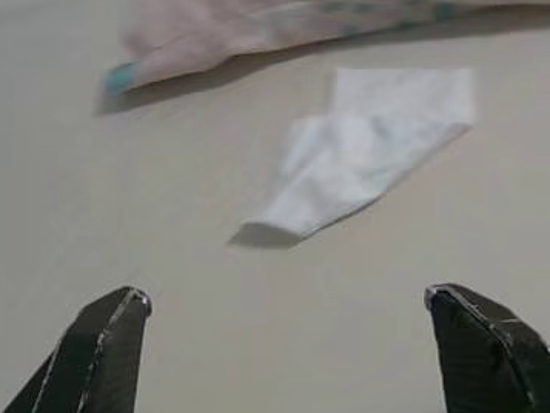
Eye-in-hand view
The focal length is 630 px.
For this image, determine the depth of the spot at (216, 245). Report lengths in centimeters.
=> The camera is 39.9 cm from the spot at (216, 245).
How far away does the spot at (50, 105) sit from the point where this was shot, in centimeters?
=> The spot at (50, 105) sits about 51.1 cm away.
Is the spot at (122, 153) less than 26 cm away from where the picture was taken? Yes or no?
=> no
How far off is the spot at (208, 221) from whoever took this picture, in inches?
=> It's about 16.2 in away.
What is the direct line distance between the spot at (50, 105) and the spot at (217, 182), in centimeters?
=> Just about 18.1 cm.
